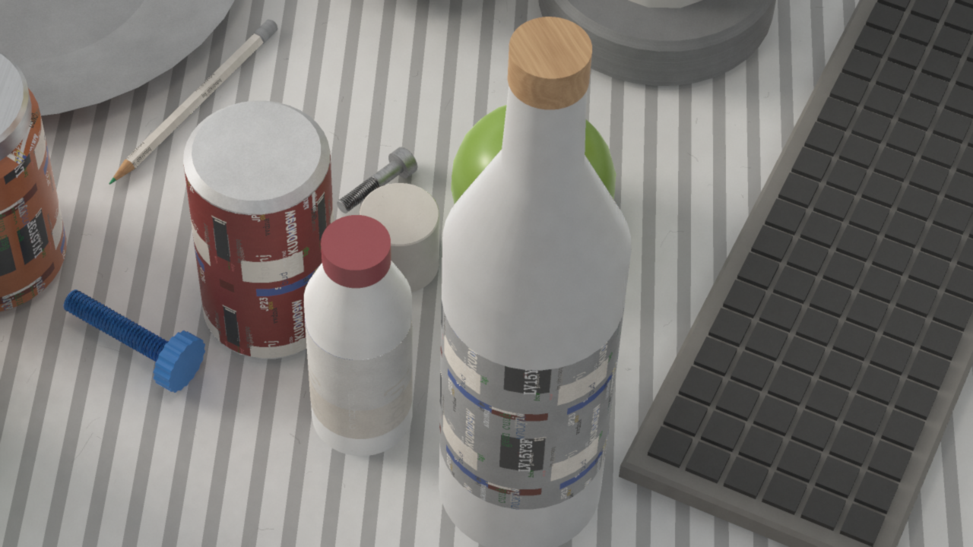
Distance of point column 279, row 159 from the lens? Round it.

100 centimeters, roughly.

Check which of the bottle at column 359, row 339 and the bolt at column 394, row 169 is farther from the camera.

Looks like the bolt.

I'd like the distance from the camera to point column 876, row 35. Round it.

Depth: 120 centimeters.

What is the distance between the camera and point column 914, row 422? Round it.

The camera is 105 centimeters from point column 914, row 422.

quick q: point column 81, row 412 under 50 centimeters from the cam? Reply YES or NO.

NO

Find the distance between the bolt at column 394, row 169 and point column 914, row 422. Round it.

approx 29 centimeters

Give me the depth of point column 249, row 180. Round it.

99 centimeters or so.

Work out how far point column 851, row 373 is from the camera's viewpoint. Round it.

106 centimeters from the camera.

